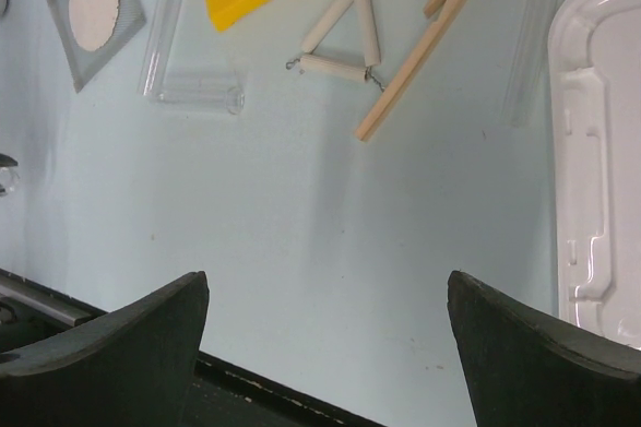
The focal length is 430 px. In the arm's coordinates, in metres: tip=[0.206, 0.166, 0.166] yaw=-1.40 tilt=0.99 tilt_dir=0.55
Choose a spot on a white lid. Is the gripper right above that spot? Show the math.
White lid: at (612, 35)
Spot straight below the gripper: (443, 259)
Gap right in the image ≈ 0.095 m
Gap up in the image ≈ 0.121 m
Image right, in the arm's axes = (cos(yaw), sin(yaw)) = (cos(-1.40), sin(-1.40)) = (0.170, -0.985)
Image up, in the arm's axes = (-sin(yaw), cos(yaw)) = (0.985, 0.170)
Move = gap right × image right + gap up × image up = 0.095 × (0.170, -0.985) + 0.121 × (0.985, 0.170) = (0.135, -0.073) m
Goal = tip + move = (0.206, 0.166) + (0.135, -0.073) = (0.341, 0.093) m
Length of the move = √(0.135² + (-0.073)²) = 0.153 m
Lined up (within 0.02 m)? 0.153 ≥ 0.02, so no
